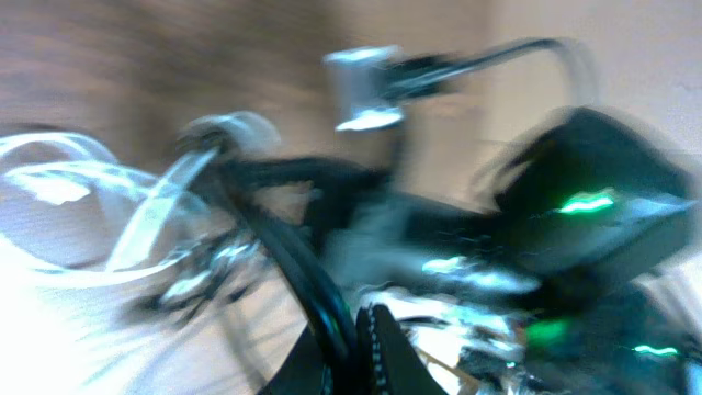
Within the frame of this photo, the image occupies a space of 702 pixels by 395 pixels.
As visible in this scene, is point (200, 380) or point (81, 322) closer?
point (81, 322)

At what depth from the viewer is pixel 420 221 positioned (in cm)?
18.6

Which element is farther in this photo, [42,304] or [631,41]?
[631,41]

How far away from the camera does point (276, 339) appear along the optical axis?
0.391 meters

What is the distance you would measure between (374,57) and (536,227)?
110 mm

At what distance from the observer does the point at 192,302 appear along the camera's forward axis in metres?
0.301

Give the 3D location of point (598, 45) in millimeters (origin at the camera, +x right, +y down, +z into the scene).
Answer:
(494, -308, 711)

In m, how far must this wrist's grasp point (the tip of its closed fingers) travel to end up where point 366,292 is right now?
0.073

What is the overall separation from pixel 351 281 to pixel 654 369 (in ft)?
0.515

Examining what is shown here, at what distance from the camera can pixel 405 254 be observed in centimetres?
18.1

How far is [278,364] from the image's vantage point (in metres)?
0.398

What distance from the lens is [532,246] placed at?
0.530 ft

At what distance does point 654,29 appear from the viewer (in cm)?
65.9

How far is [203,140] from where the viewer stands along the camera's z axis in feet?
0.943

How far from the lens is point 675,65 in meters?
0.651

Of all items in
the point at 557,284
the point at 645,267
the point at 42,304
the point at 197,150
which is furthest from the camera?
the point at 197,150

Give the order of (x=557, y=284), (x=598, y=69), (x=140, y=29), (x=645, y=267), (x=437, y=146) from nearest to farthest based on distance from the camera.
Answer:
(x=645, y=267), (x=557, y=284), (x=140, y=29), (x=437, y=146), (x=598, y=69)

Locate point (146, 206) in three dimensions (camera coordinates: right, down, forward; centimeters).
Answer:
(-15.1, 0.6, 25.8)

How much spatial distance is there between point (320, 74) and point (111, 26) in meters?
0.201

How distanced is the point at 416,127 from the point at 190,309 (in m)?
0.423

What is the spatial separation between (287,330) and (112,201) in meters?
0.238

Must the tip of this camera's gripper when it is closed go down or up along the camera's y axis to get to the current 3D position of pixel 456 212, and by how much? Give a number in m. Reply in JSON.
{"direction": "up", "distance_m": 0.026}

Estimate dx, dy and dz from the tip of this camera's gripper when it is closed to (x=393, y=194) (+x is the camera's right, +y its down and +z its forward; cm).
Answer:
(1.9, -3.5, 7.0)

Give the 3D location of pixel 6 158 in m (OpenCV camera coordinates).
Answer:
(-0.192, -0.022, 0.195)

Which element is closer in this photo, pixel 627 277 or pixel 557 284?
pixel 627 277

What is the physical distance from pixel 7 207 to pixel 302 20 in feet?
0.910

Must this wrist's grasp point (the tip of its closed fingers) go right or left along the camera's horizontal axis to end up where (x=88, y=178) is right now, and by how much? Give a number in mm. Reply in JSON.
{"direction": "left", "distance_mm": 170}
